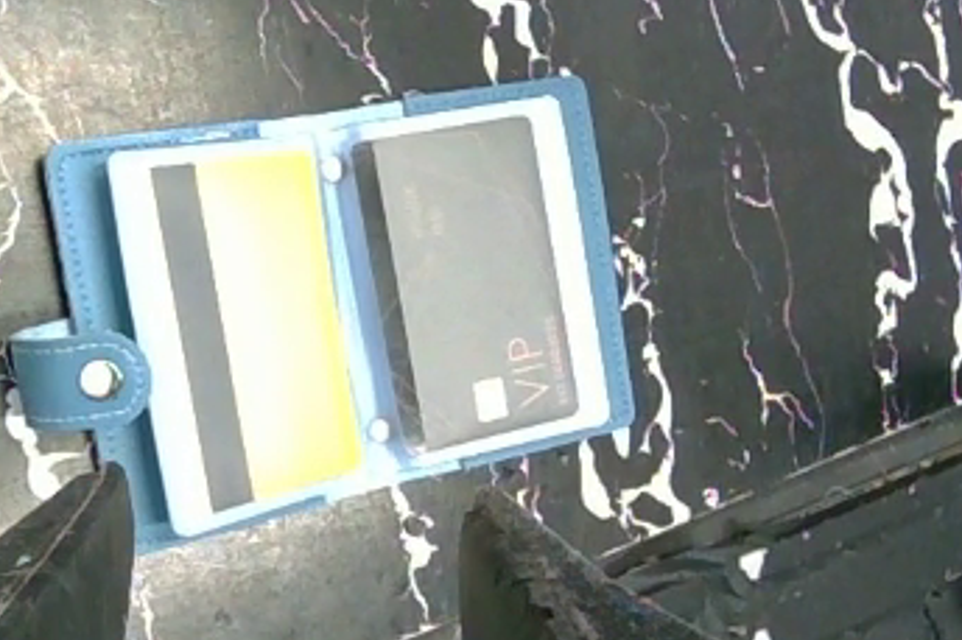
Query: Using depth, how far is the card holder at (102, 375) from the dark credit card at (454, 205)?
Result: 11.2 cm
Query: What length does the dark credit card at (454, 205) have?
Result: That's around 8.5 cm.
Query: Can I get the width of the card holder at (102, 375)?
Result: Best guess: 10.0 cm.
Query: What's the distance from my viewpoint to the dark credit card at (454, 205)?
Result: I'd estimate 32.8 cm.
